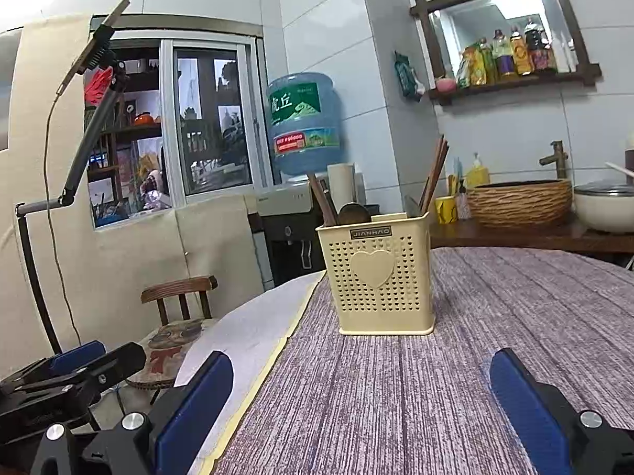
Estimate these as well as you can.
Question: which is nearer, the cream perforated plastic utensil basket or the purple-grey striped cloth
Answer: The purple-grey striped cloth

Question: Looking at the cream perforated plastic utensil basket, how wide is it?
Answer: 13.2 cm

